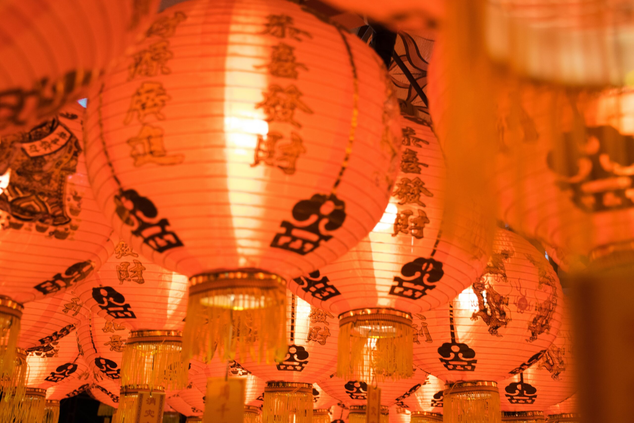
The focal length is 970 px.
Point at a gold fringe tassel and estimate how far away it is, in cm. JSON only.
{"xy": [236, 316], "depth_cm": 113.5}
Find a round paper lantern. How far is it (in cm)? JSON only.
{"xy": [397, 266], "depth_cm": 127.8}
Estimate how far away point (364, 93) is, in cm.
110.1
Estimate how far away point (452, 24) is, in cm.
81.7
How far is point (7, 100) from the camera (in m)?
0.861
